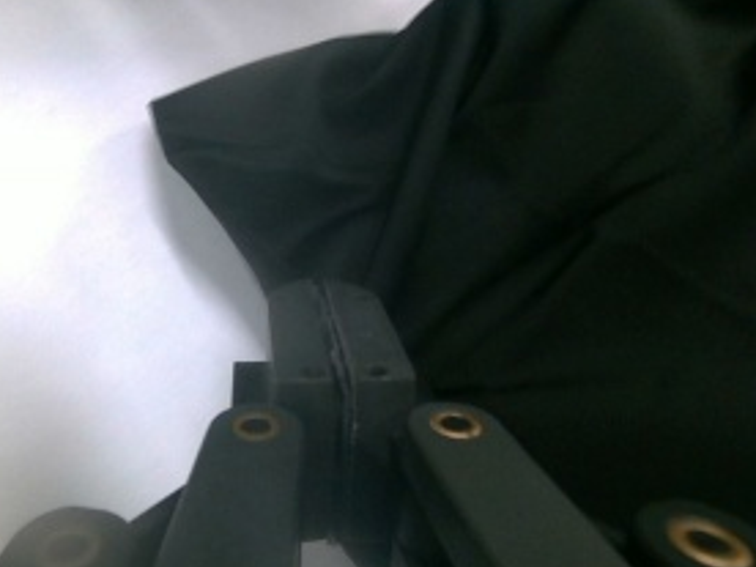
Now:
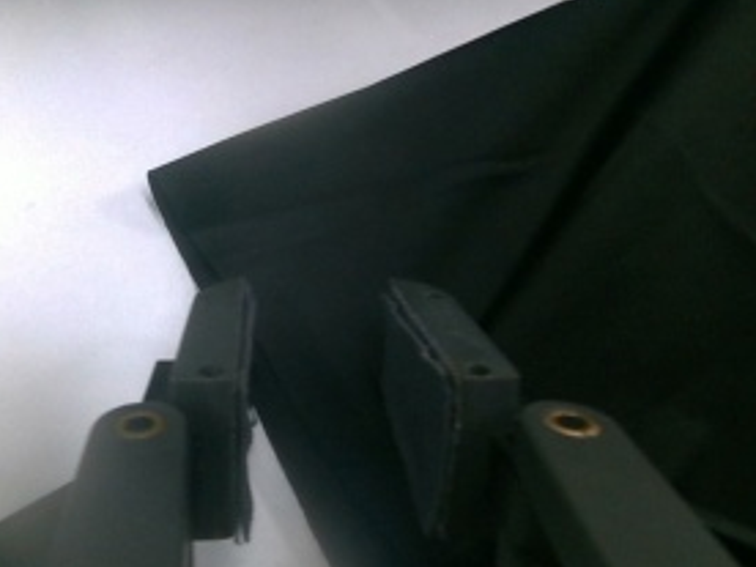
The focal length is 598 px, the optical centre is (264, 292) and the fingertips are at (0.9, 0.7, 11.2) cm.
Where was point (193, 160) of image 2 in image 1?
[190, 93]
